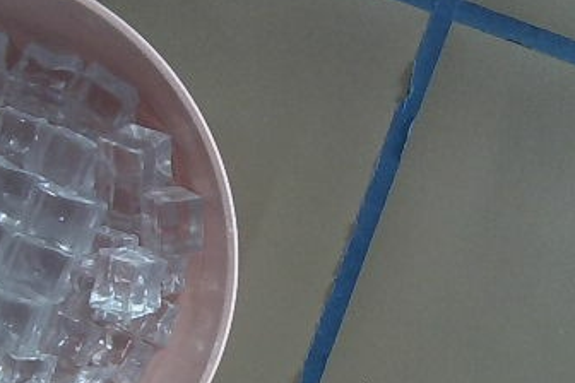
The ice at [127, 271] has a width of 2.7 centimeters.
